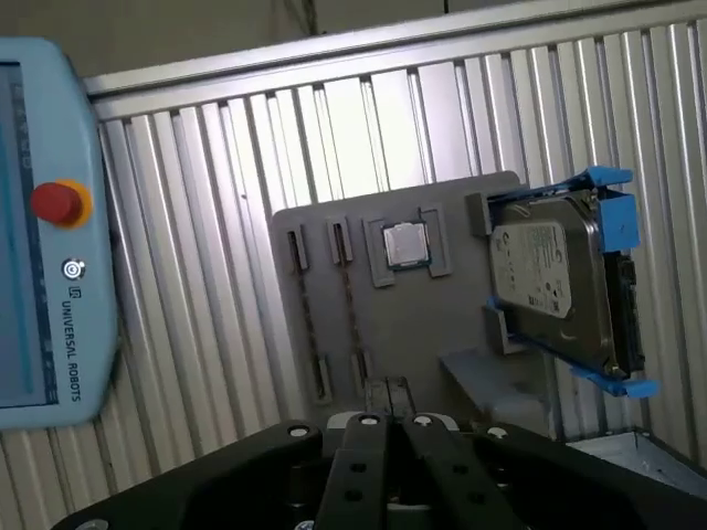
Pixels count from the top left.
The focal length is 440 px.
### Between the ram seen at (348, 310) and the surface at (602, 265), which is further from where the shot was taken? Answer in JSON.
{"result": "ram seen at (348, 310)"}

